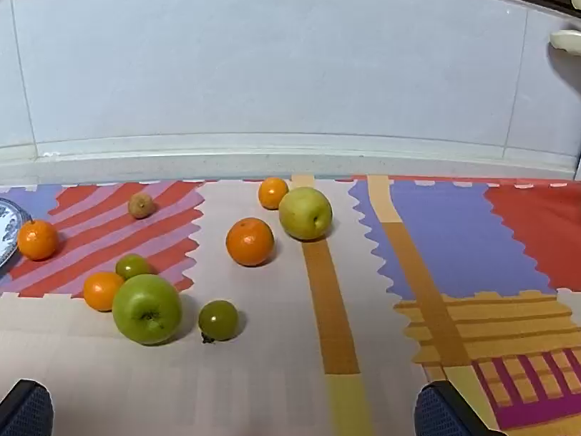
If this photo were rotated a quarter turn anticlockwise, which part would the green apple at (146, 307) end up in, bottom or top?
Bottom.
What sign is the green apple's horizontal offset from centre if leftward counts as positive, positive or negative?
Positive.
